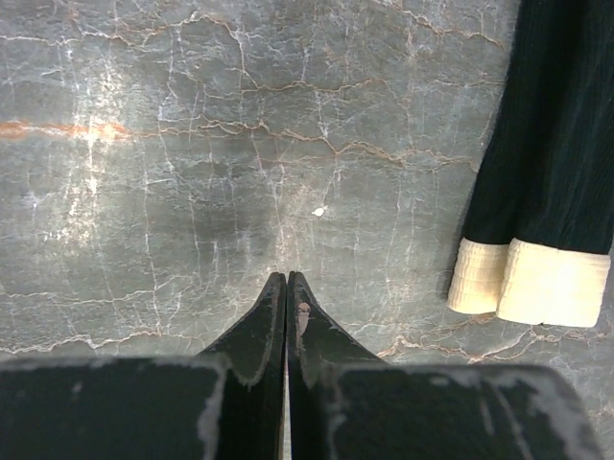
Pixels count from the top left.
If I'm looking through this camera, how far away is point (458, 96) in m? 0.178
Point (271, 225) vs point (103, 48): how much deeper into the scene is the first in m? 0.034
Tell me by how much point (469, 146) is farther from the camera than point (10, 80). I need it in m. 0.053
Report the depth value at point (22, 146). I need it in m. 0.140
Point (200, 223) — depth in m? 0.164
